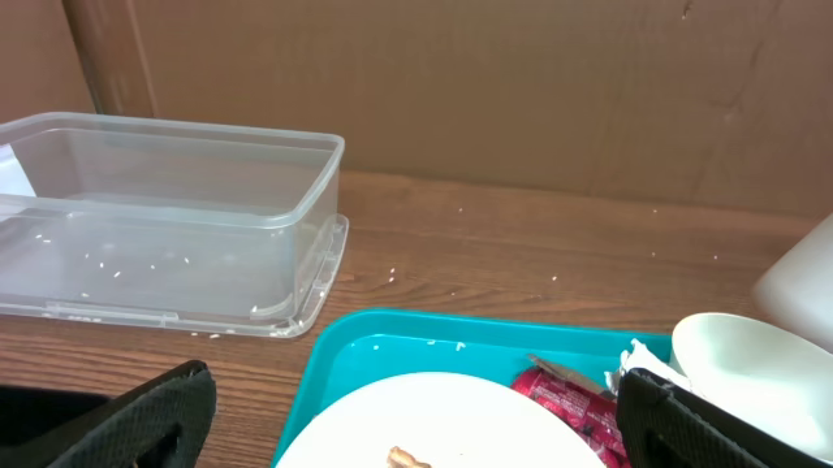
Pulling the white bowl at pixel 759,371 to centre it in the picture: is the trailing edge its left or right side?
Right
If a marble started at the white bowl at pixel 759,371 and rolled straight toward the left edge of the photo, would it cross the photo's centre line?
Yes
